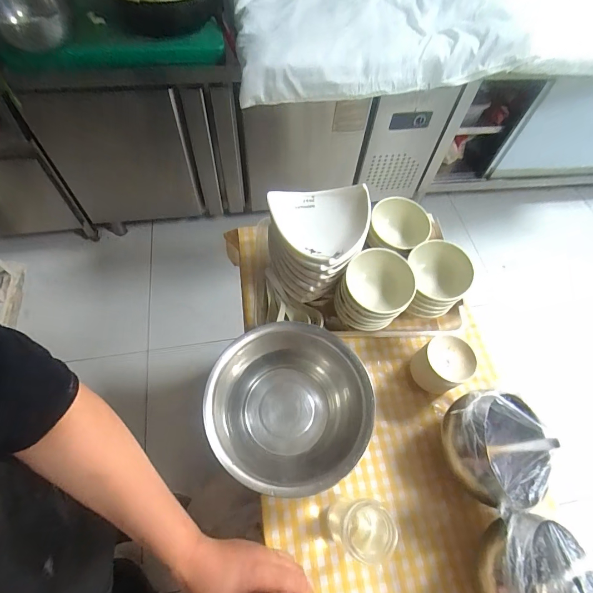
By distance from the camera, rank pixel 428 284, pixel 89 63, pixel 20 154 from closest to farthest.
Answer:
1. pixel 428 284
2. pixel 89 63
3. pixel 20 154

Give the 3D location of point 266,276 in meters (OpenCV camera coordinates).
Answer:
(-0.066, -0.044, 0.767)

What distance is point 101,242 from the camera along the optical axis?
1705 millimetres

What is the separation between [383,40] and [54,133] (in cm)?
110.8

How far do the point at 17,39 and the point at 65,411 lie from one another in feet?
3.916

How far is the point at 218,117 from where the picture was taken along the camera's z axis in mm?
1285

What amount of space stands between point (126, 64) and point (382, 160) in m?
1.002

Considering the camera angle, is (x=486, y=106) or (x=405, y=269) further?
(x=486, y=106)

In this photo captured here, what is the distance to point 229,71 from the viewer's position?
43.73 inches

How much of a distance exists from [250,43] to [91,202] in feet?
3.031

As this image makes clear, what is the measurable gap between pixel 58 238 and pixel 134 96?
0.872 m

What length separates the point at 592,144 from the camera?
167.8 cm

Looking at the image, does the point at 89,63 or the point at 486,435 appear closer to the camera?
the point at 486,435

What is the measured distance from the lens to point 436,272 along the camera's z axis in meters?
0.696

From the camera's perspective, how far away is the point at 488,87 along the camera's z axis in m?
1.424

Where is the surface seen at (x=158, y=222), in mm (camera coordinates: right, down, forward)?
(-682, -363, 1726)

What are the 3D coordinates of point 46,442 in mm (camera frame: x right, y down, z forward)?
(-247, 144, 346)

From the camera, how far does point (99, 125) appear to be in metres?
1.135

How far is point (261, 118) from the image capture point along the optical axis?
1302 millimetres

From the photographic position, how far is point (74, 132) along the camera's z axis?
1185mm

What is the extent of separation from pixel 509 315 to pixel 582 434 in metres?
0.548

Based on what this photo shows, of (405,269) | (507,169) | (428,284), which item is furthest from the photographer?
(507,169)

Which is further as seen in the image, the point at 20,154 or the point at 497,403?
the point at 20,154
